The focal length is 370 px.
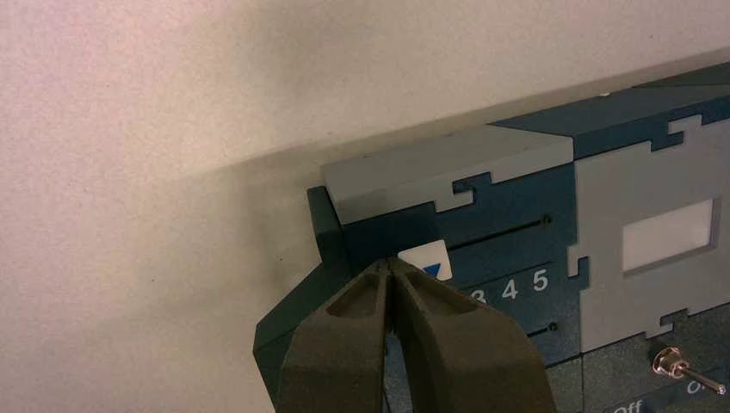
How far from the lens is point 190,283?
0.733 feet

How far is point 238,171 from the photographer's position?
211 millimetres

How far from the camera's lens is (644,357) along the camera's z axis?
193 mm

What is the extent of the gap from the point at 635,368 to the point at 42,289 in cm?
32.7

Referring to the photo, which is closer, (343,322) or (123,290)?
(343,322)

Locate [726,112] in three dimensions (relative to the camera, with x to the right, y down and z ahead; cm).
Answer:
(15.7, -4.1, 16.0)

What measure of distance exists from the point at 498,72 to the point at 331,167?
0.385 feet

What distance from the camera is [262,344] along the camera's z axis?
0.149 metres

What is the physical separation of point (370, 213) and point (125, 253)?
158 mm

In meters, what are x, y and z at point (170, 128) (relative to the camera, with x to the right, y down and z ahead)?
(-0.103, -0.042, 0.198)

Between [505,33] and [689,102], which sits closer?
[689,102]

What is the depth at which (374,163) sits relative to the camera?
0.602 feet

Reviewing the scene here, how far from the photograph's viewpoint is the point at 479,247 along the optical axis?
0.154 metres

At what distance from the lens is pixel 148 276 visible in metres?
0.218

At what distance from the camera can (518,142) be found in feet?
0.529

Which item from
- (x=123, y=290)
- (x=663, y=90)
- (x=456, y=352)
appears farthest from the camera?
(x=123, y=290)

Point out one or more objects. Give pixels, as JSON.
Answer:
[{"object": "cap", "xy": [425, 261]}]

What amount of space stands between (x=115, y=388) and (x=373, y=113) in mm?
235
